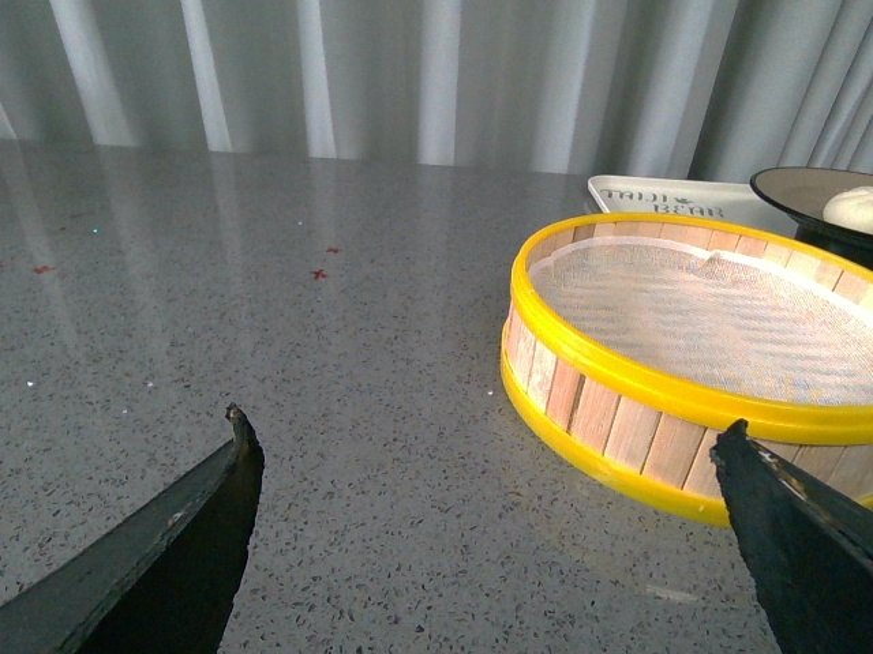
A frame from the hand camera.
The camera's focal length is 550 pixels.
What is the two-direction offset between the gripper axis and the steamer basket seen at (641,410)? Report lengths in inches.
3.1 in to the right, 2.9 in down.

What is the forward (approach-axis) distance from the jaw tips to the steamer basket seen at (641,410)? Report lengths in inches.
4.2 in.

